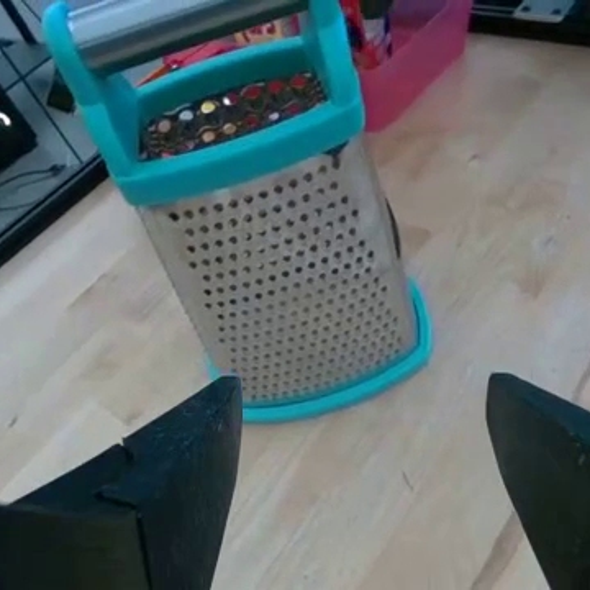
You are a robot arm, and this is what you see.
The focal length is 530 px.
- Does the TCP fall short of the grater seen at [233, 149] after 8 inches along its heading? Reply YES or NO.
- NO
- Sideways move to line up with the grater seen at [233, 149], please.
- Left by 4.2 centimeters
